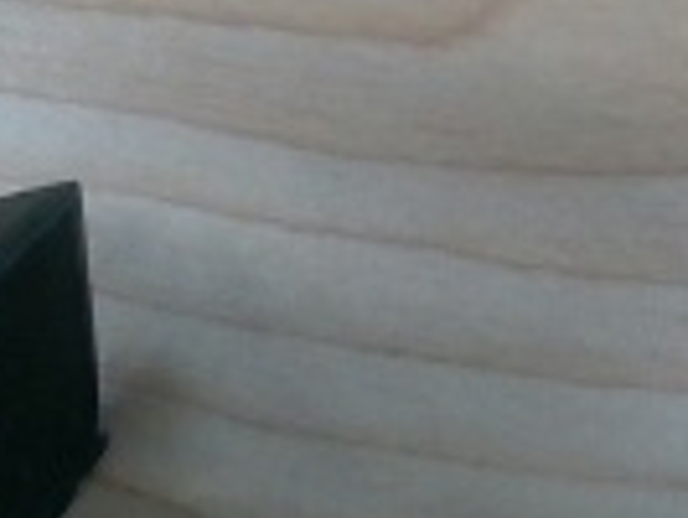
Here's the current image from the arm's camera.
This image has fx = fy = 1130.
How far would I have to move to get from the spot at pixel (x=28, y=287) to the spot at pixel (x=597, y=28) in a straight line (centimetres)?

From the spot at pixel (x=28, y=287) to the spot at pixel (x=597, y=28) it is 7 cm.

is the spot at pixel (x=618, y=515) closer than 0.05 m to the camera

No

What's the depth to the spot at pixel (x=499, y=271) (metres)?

The spot at pixel (x=499, y=271) is at a depth of 0.11 m.

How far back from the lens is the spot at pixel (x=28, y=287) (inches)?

The spot at pixel (x=28, y=287) has a depth from the camera of 3 in.

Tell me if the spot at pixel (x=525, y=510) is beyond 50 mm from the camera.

Yes

